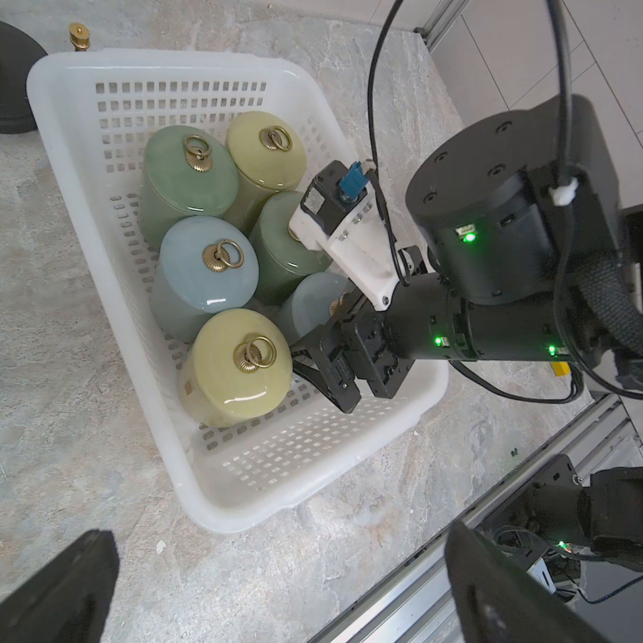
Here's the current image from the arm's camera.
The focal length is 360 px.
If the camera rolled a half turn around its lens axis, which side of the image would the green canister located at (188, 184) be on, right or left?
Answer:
right
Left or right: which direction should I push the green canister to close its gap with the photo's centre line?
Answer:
right
